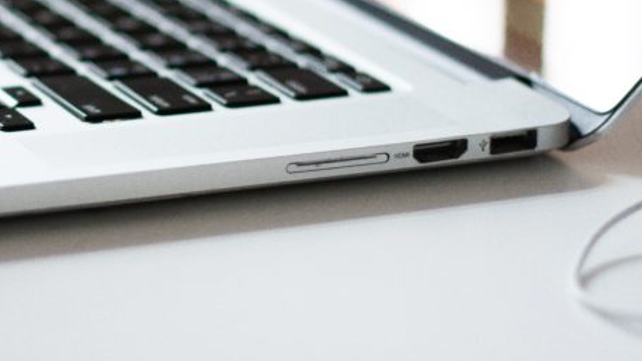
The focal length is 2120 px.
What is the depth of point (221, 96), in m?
0.473
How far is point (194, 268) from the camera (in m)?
0.423
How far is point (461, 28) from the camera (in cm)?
50.9
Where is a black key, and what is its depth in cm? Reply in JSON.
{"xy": [86, 99], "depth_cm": 46.9}
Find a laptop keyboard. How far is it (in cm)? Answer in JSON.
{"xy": [82, 25], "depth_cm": 52.7}
